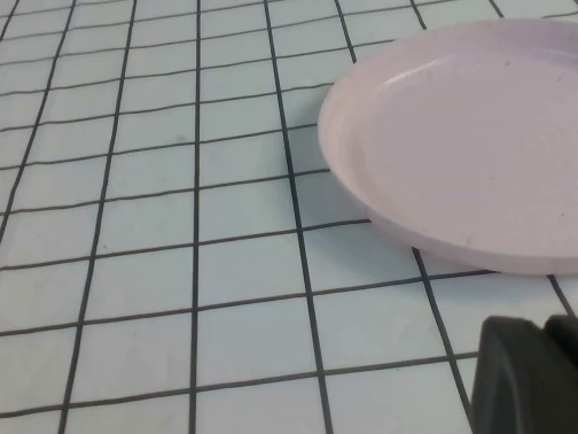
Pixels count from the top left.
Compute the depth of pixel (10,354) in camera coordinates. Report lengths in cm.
Its depth is about 28.3 cm.

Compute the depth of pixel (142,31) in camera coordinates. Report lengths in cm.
Its depth is about 48.6 cm.

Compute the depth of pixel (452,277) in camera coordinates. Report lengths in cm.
Its depth is about 29.0 cm.

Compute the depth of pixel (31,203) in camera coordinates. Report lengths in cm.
Its depth is about 35.5 cm.

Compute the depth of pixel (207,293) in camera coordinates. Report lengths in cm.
Its depth is about 29.6 cm.

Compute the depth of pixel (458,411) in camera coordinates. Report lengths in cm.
Its depth is about 24.4 cm.

